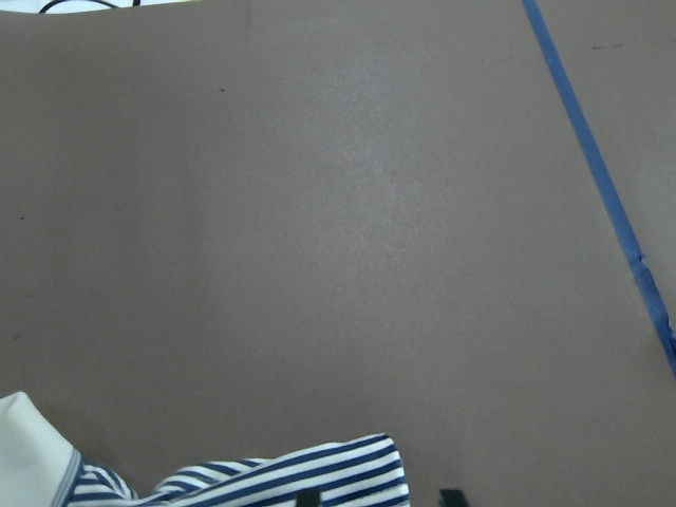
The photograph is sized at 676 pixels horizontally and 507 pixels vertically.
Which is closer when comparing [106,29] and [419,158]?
[419,158]

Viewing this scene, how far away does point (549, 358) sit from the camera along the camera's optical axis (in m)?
0.248

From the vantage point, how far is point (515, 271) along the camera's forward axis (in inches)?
10.44

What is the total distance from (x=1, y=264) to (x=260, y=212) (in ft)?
0.449

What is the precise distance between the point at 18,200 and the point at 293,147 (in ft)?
0.508

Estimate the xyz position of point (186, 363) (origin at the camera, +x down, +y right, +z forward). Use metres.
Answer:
(0.055, -0.075, 0.239)

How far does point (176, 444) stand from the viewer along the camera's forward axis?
0.741ft

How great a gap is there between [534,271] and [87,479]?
0.238m

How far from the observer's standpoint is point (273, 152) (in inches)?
11.31

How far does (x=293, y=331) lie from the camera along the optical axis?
0.814ft

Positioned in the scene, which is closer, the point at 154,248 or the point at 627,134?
the point at 154,248

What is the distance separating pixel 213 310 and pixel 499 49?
24.8cm

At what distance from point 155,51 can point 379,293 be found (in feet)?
0.693

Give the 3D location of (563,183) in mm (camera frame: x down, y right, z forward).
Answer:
(-40, 132, 287)

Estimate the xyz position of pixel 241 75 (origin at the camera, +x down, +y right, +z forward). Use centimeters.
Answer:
(-11.1, -6.2, 30.7)

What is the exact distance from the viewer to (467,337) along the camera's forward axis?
25.1 cm

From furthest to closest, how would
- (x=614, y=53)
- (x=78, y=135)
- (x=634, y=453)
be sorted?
(x=614, y=53)
(x=78, y=135)
(x=634, y=453)

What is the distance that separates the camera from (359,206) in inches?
10.89

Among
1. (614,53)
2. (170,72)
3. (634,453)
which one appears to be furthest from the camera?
(614,53)

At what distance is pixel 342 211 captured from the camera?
10.82 inches

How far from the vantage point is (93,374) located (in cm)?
23.6

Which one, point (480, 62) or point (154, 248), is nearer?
point (154, 248)

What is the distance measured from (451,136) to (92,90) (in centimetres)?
22.1
